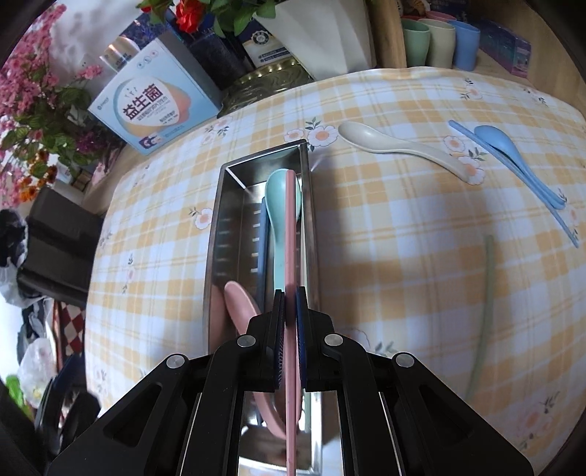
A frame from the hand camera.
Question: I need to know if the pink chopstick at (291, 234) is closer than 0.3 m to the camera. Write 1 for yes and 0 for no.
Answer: 1

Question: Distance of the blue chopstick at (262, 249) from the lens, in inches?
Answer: 8.4 in

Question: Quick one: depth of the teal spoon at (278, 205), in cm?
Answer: 21.3 cm

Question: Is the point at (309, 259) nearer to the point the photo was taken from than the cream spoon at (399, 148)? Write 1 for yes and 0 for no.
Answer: 1

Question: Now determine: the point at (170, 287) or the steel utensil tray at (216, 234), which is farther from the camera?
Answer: the point at (170, 287)

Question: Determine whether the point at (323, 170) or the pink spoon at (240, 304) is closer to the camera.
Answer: the pink spoon at (240, 304)

